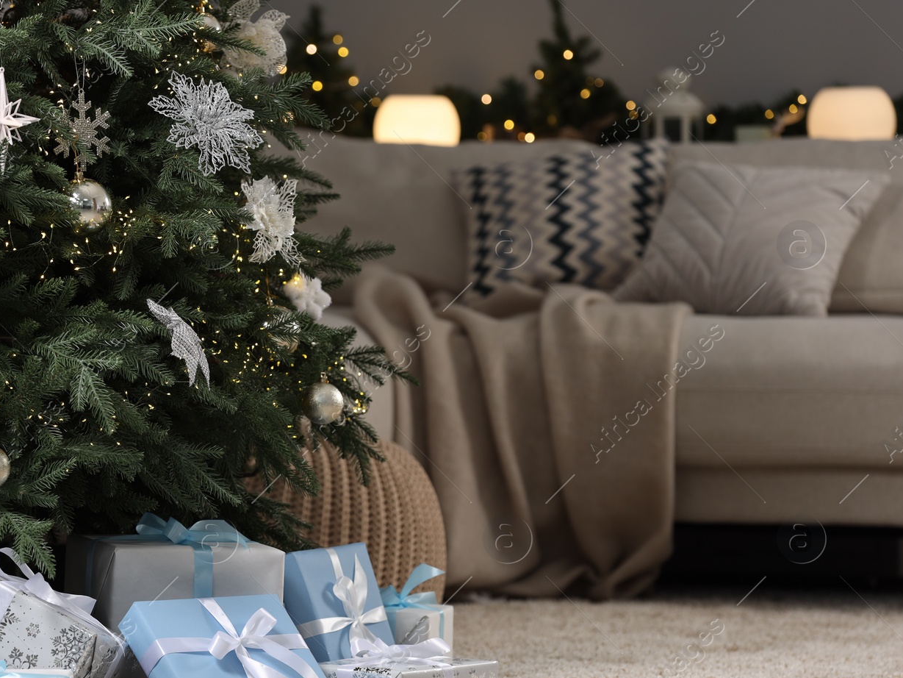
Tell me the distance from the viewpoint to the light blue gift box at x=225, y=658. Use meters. About 2.07 m.
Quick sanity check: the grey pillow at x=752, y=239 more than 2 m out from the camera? Yes.
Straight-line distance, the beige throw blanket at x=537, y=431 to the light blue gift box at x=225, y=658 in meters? About 1.11 m.
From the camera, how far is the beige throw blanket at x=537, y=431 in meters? About 3.06 m.
